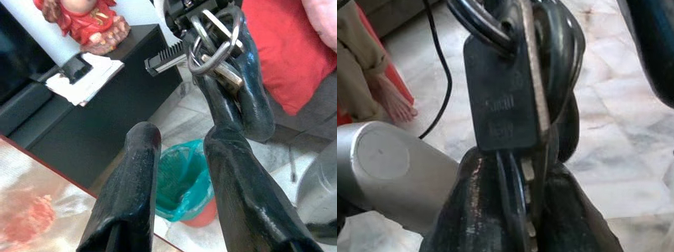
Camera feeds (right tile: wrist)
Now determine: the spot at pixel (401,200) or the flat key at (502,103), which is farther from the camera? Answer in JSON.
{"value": "spot at pixel (401,200)"}

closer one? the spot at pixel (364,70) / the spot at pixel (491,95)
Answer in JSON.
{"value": "spot at pixel (491,95)"}

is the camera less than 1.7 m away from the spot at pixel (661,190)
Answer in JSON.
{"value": true}

